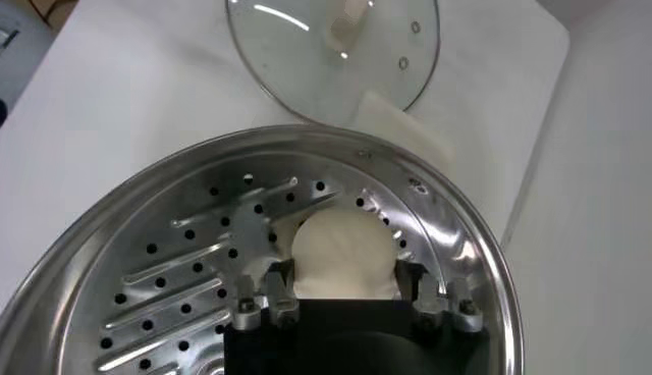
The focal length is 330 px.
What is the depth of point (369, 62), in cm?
42.7
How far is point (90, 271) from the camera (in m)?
0.19
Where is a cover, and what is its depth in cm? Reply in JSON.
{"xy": [331, 46], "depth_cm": 41.1}
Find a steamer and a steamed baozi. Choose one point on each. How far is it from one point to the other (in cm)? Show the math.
Steamer: at (163, 255), depth ≈ 21.8 cm
Steamed baozi: at (341, 255), depth ≈ 22.8 cm
Difference in the image plane ≈ 11.7 cm
Depth difference = 22.8 - 21.8 = 1.0 cm
Total distance = √(difference in the image plane² + depth difference²) = √(11.7² + 1.0²) = 11.7 cm
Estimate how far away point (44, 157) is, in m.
0.32
